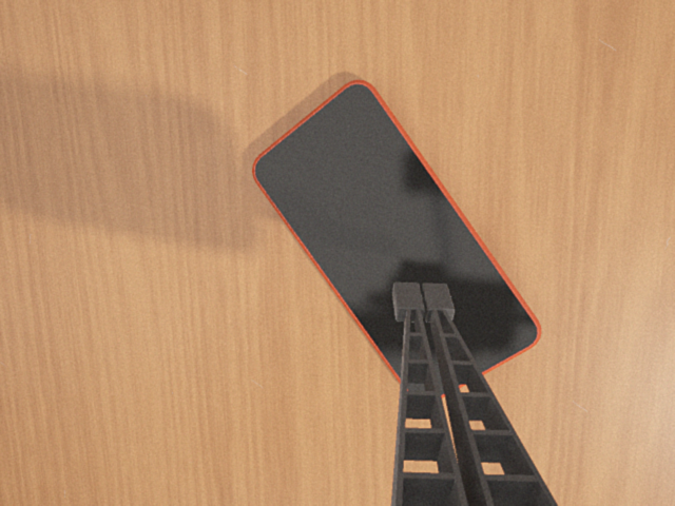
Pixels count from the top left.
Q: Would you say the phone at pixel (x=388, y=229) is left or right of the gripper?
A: Left.
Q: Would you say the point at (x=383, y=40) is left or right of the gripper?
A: Left.
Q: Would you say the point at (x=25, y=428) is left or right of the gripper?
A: Left.
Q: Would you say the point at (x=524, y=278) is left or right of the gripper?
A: Right.
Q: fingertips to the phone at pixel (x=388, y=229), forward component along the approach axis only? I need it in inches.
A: 1.2 in.
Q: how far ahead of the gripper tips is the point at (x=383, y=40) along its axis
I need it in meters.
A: 0.073 m.
